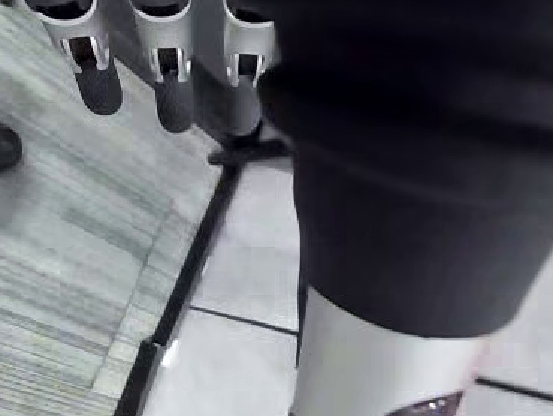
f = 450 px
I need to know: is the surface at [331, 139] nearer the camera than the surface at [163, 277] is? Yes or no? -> Yes.
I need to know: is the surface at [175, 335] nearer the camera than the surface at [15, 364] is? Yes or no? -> No.
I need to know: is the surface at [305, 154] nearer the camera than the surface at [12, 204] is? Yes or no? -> Yes.
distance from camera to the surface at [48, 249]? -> 603 mm.
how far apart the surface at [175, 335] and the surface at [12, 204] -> 331 mm.
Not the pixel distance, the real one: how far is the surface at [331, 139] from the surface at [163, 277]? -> 714 mm.
